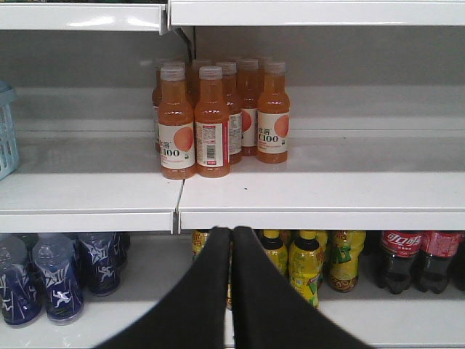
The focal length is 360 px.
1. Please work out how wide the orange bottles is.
0.058 meters.
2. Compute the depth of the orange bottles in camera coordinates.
0.625 meters.
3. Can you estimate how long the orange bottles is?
0.200 meters.
